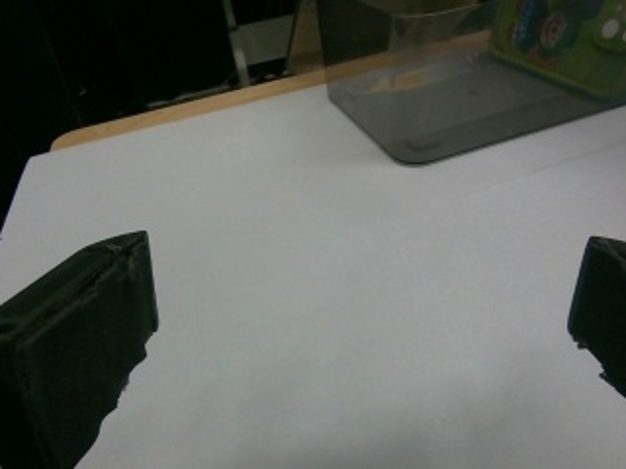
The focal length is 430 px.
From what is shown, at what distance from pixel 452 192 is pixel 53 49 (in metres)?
1.315

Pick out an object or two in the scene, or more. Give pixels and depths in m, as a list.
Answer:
- case (581, 40): 0.277 m
- bin wall (456, 108): 0.277 m

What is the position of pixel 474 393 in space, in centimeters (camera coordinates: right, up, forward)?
(6.5, -6.4, 16.8)

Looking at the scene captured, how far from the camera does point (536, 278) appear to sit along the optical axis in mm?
208

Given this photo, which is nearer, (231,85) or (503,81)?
(503,81)

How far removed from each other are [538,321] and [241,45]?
167.3cm

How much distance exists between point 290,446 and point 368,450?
0.098 feet

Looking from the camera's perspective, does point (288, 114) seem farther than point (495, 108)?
Yes

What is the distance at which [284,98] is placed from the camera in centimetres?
41.7

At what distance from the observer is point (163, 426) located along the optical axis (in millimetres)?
175

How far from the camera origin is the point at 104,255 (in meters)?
0.073

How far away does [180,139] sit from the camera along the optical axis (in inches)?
14.88

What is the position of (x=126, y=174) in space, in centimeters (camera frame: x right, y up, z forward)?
(-14.9, 4.8, 34.2)

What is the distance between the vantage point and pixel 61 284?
0.215 feet

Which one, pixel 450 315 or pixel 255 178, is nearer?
pixel 450 315

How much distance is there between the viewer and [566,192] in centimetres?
25.6

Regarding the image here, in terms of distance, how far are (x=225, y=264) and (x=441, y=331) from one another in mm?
124

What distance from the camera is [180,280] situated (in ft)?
0.790
